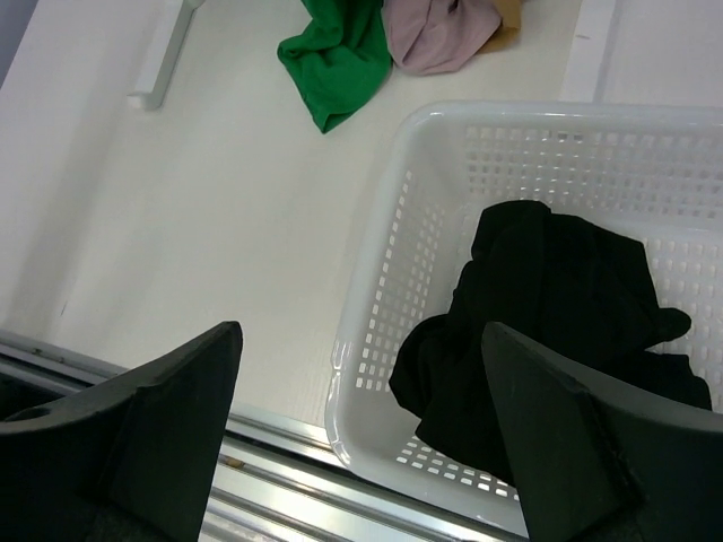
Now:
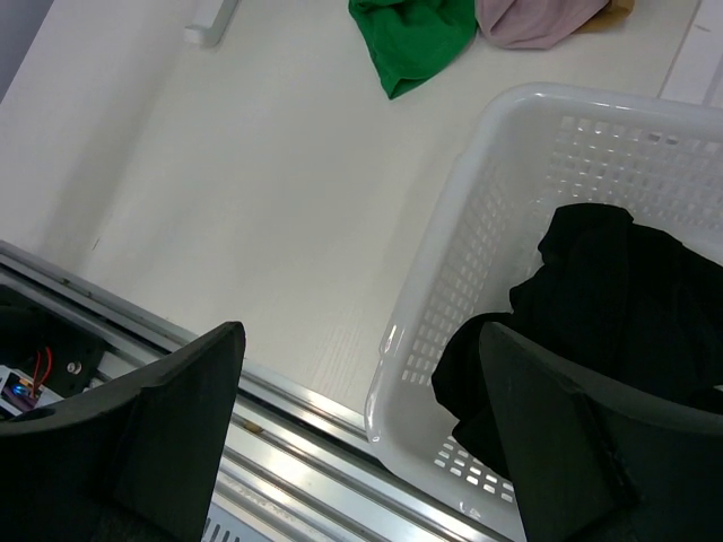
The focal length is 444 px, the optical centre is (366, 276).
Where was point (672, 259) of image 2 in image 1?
[586, 239]
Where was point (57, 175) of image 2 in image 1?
[18, 249]
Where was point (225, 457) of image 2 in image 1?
[210, 497]
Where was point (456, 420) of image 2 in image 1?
[419, 420]
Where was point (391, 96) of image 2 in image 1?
[323, 131]
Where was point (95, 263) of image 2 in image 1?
[64, 328]
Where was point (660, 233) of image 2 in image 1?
[574, 218]
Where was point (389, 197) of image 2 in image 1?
[334, 223]
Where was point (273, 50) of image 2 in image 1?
[212, 104]
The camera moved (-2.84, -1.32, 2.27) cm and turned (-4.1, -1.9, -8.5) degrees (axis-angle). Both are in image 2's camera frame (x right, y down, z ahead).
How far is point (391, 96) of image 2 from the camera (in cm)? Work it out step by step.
In image 1: (323, 131)
Lens distortion: small
Corrected for the turn = (323, 131) rotated by (4.1, 1.9, 8.5) degrees = (362, 92)
Shift in x = 362 - 391 = -29 px
Pixels from centre = 362 - 366 = -4 px
Depth = (focal length × move right - pixels from centre × move ahead) / shift = (444 × (-2.84) - (-4) × 2.27) / (-29) = (-1260.96 - (-9.08)) / (-29) = -1251.88 / (-29) = 43.2 cm
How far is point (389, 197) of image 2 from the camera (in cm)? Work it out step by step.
In image 1: (334, 223)
Lens distortion: small
Corrected for the turn = (334, 223) rotated by (4.1, 1.9, 8.5) degrees = (359, 188)
Shift in x = 359 - 389 = -30 px
Pixels from centre = 359 - 366 = -7 px
Depth = (focal length × move right - pixels from centre × move ahead) / shift = (444 × (-2.84) - (-7) × 2.27) / (-30) = (-1260.96 - (-15.89)) / (-30) = -1245.07 / (-30) = 41.5 cm
